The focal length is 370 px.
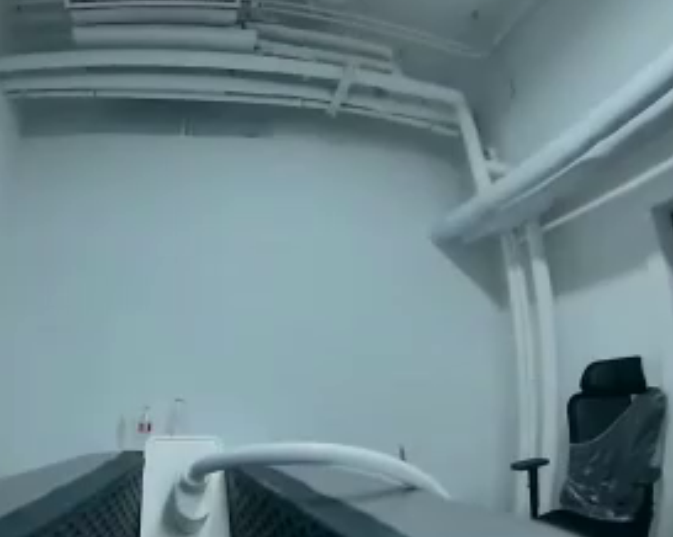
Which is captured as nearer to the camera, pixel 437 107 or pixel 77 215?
pixel 77 215

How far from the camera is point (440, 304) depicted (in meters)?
2.509

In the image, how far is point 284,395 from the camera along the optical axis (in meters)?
1.959

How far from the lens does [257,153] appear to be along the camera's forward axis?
2.305m

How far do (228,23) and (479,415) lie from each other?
2752 mm

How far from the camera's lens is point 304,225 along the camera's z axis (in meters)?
2.281

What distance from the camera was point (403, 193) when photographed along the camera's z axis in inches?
104.06

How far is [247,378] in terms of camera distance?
1901 millimetres

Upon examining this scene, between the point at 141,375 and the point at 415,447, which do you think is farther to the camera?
the point at 415,447

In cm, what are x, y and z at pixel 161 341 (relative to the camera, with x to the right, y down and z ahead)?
(-88.8, 39.2, 176.7)

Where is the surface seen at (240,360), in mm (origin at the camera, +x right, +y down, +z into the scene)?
(-488, 497, 1910)

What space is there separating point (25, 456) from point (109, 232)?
1.337 meters

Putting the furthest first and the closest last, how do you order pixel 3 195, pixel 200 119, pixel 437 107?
pixel 437 107, pixel 200 119, pixel 3 195

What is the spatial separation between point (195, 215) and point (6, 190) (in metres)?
1.204

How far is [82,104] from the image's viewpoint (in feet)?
6.355

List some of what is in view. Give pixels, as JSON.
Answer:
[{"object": "charger", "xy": [178, 518]}]

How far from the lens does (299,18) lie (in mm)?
2077

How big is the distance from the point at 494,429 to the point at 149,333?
2.241m
